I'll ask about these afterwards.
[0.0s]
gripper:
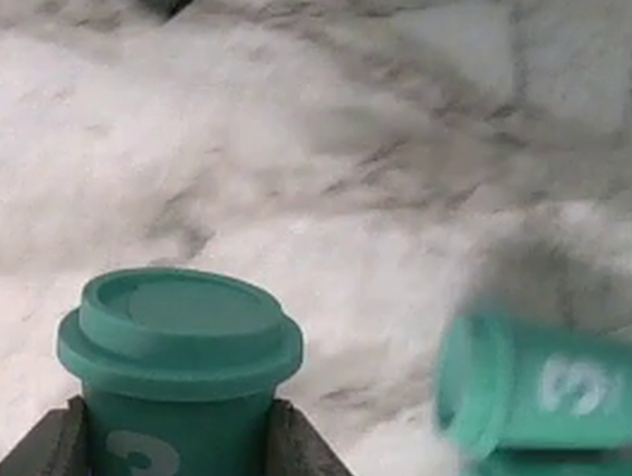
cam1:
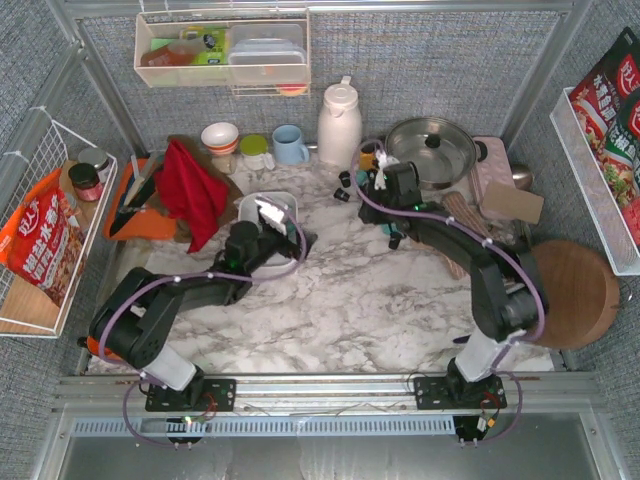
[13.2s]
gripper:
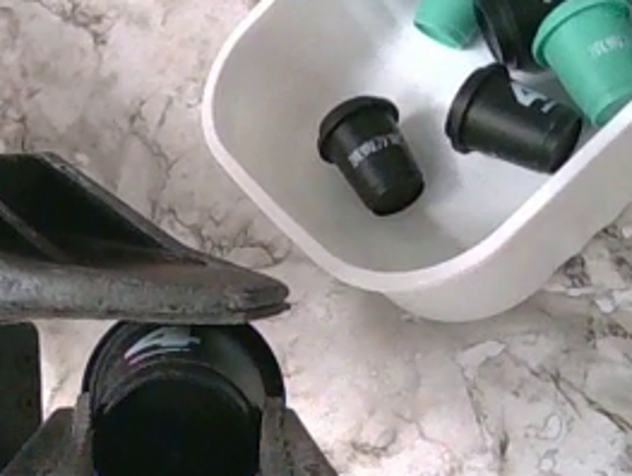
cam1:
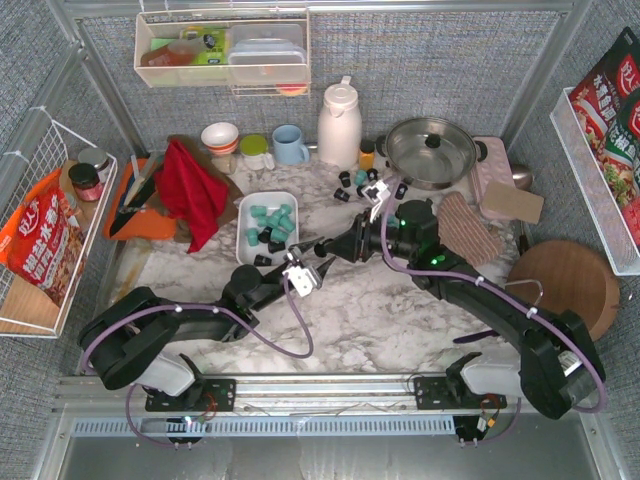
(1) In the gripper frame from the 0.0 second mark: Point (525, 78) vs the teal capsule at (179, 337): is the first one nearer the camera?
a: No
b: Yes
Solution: a
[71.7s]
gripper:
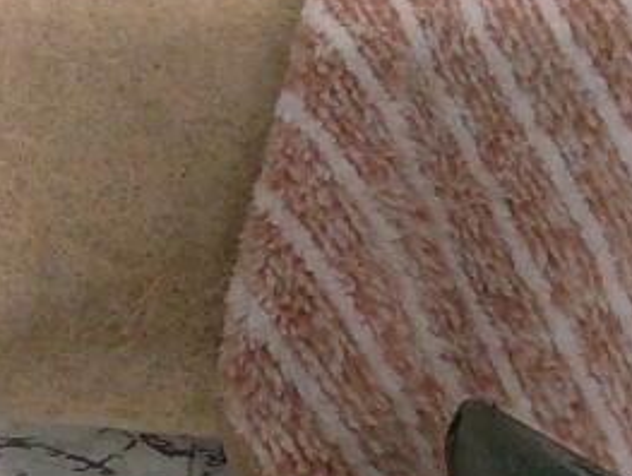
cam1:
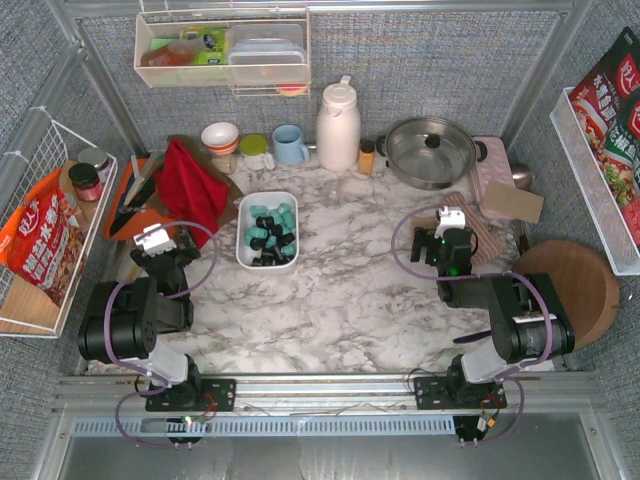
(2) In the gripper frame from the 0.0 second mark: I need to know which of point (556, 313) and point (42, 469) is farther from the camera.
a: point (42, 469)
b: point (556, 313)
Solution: b
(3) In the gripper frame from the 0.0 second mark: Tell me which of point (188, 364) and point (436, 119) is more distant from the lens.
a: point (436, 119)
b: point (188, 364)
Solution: a
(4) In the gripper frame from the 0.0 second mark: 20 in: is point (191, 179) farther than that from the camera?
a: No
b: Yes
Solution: a
